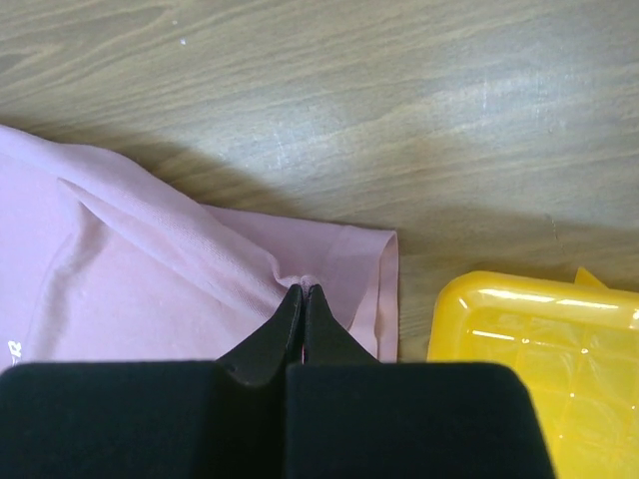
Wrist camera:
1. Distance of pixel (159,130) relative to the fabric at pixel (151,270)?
roughly 8.9 centimeters
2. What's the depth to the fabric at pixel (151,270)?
roughly 25.3 centimeters
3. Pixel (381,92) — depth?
roughly 19.3 centimeters
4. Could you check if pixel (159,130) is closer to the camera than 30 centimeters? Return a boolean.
true
